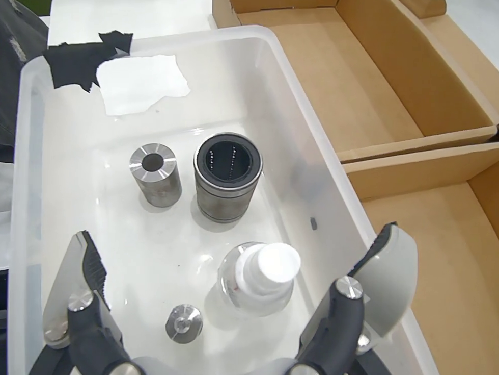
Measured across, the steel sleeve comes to 1.4 inches.
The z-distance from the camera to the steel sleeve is 7.7 inches.
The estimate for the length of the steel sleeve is 2.3 inches.
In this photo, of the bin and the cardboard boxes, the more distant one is the cardboard boxes.
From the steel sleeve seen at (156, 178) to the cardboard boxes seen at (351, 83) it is 11.4 inches.
